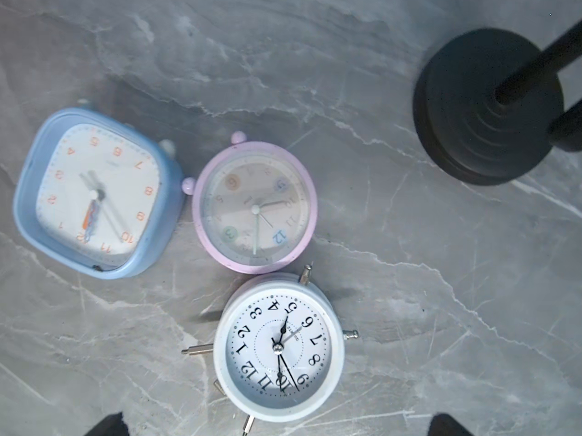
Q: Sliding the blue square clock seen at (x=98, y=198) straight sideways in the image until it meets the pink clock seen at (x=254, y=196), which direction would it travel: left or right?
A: right
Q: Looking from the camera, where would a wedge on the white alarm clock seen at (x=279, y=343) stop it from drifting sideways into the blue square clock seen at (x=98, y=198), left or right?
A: left
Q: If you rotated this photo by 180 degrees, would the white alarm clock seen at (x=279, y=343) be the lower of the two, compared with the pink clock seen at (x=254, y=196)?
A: no
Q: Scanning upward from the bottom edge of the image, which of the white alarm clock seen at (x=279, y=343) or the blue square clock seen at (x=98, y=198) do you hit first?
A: the white alarm clock
